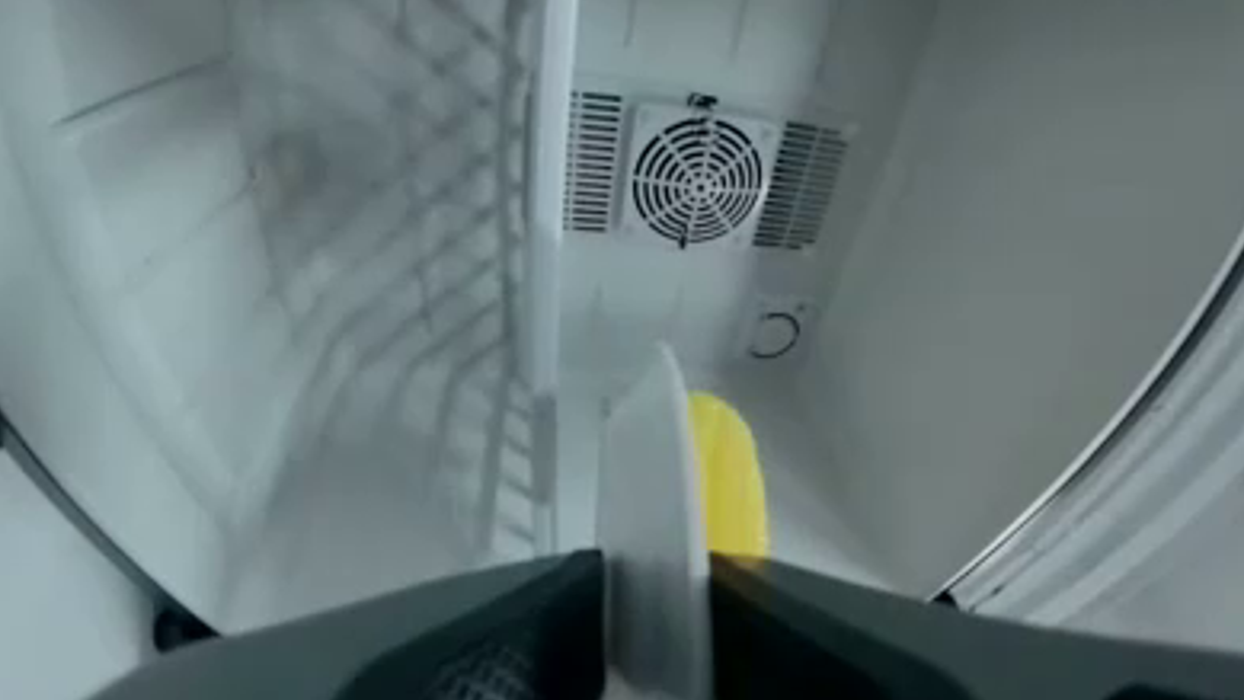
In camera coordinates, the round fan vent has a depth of 10.8 in.
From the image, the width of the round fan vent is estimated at 3.2 in.
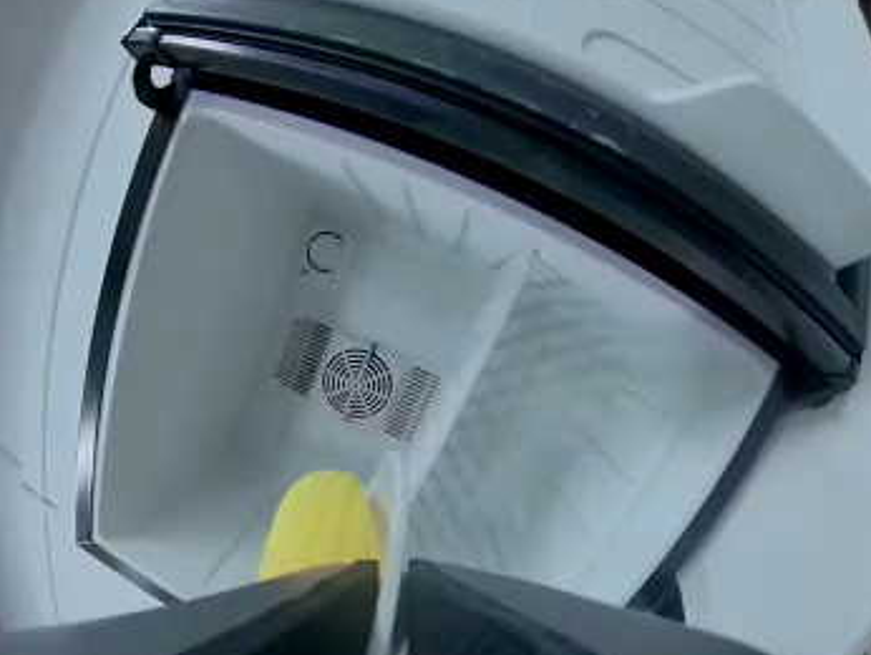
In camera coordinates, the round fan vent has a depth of 16.9 in.
